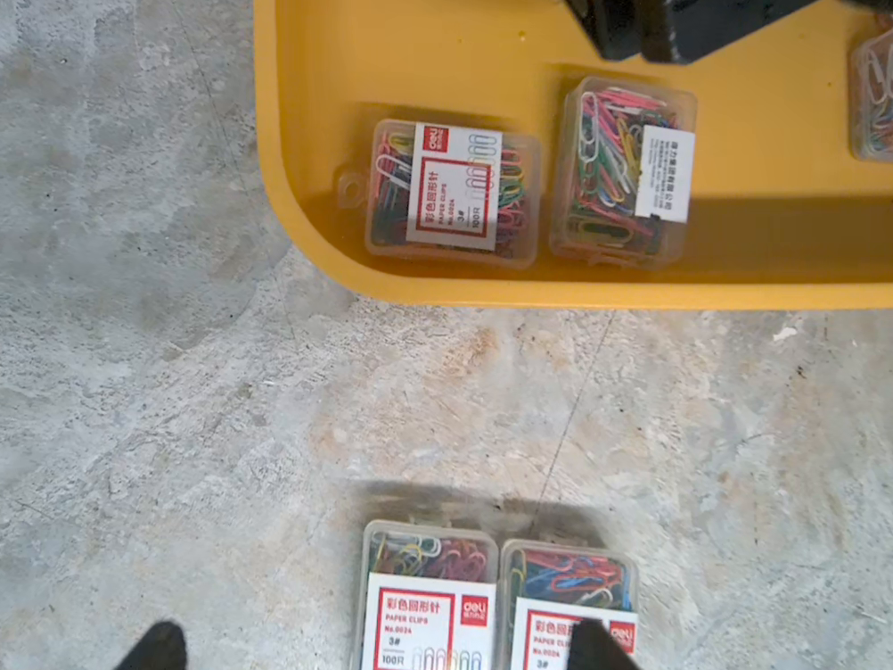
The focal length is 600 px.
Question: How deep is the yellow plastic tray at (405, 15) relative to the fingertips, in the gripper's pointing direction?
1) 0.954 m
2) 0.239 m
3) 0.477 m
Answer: 2

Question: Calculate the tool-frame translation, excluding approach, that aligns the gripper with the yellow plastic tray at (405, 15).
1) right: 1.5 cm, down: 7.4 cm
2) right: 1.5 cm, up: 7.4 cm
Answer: 2

